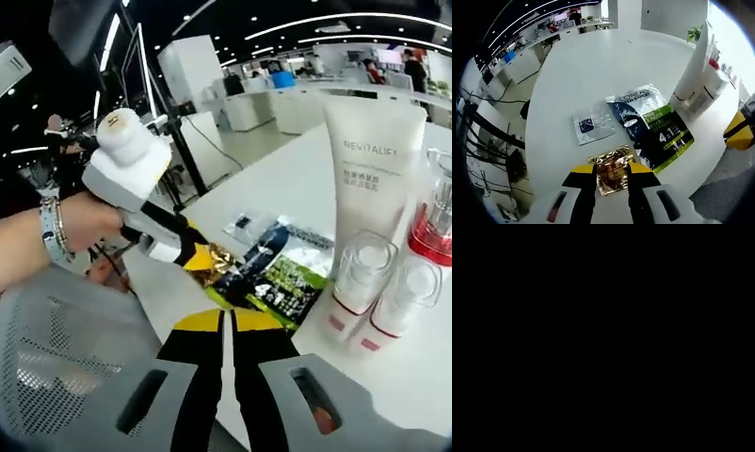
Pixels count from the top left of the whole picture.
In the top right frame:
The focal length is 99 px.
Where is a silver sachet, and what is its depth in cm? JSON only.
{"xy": [593, 128], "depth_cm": 16.2}
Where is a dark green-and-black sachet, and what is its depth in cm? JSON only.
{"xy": [652, 123], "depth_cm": 15.8}
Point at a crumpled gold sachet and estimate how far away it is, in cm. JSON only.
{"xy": [613, 162], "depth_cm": 13.3}
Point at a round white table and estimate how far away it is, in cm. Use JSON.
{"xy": [596, 61], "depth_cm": 28.1}
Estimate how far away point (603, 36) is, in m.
0.487
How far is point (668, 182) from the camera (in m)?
0.110
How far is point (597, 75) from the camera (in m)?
0.237
